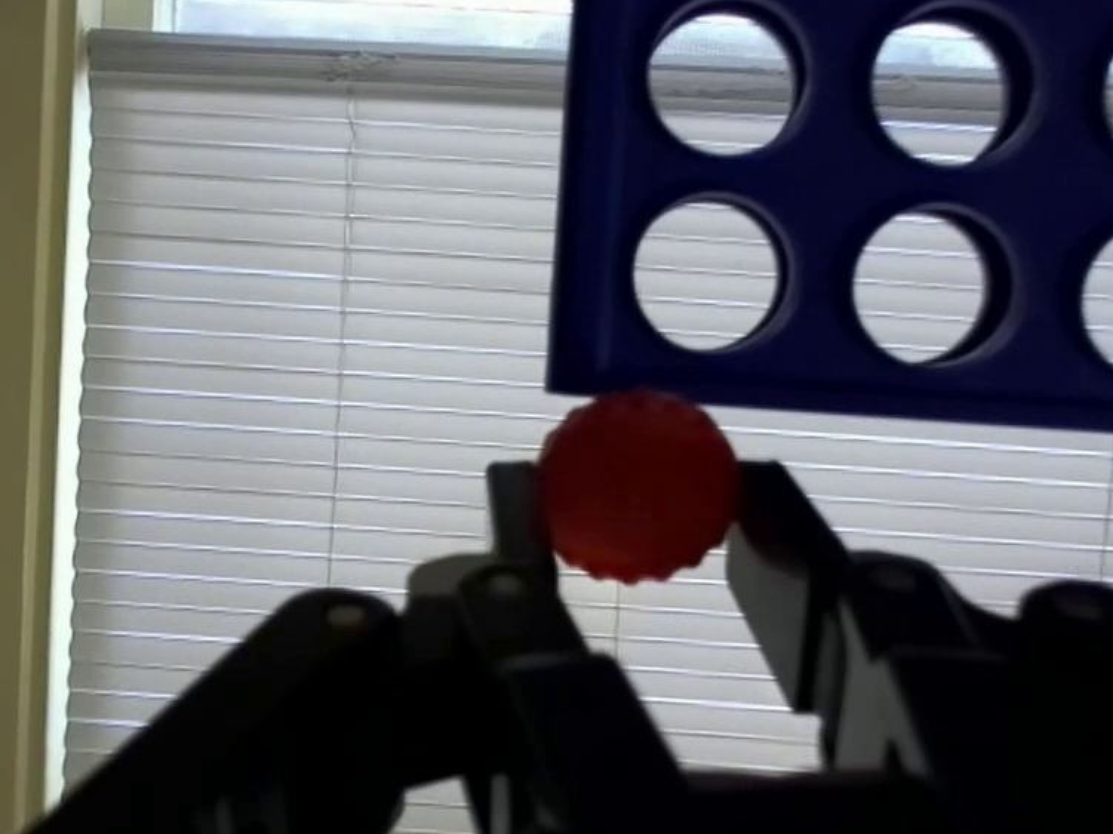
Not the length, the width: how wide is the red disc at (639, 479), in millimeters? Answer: 29mm
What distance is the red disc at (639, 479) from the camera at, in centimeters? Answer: 15.6cm
